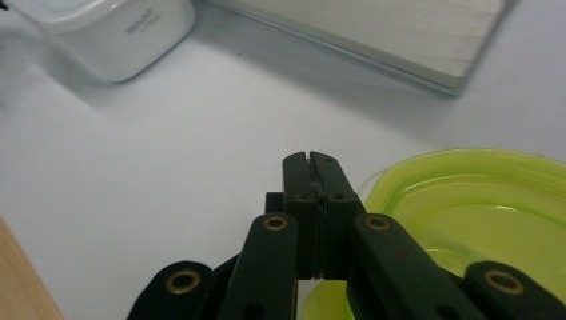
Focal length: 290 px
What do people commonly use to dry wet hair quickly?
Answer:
A hair dryer
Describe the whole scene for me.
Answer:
A black robot gripper with closed jaws reaches over a white surface. To its right is a round, shiny yellow-green item, and a white container with rounded corners sits at the top left. A pale flat board lies at the top right, and a strip of light brown shows at the lower left.
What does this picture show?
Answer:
It shows a black gripper above a white tabletop with a yellow-green round item, a white container and a pale board around it.
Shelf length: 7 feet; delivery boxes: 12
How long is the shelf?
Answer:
The shelf is 7 feet long.
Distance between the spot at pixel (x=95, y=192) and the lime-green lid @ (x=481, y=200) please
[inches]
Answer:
9.0 inches
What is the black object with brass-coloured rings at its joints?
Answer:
A robot gripper
